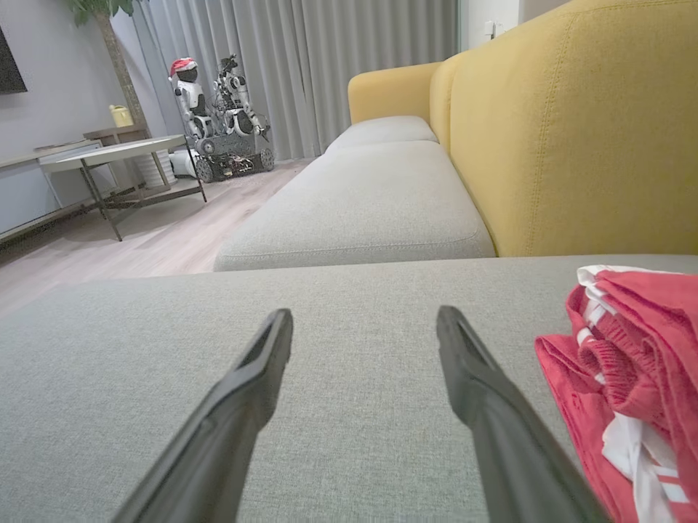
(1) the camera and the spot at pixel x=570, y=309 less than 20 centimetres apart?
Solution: no
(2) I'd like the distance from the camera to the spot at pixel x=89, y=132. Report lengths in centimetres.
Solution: 272.3 centimetres
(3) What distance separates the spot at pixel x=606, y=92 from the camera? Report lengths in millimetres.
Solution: 456 millimetres
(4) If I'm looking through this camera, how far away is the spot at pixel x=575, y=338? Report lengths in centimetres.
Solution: 25.6 centimetres
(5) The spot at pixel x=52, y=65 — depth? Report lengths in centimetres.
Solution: 261.4 centimetres
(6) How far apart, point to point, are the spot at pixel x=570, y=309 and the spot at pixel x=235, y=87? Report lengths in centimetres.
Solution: 362.8 centimetres
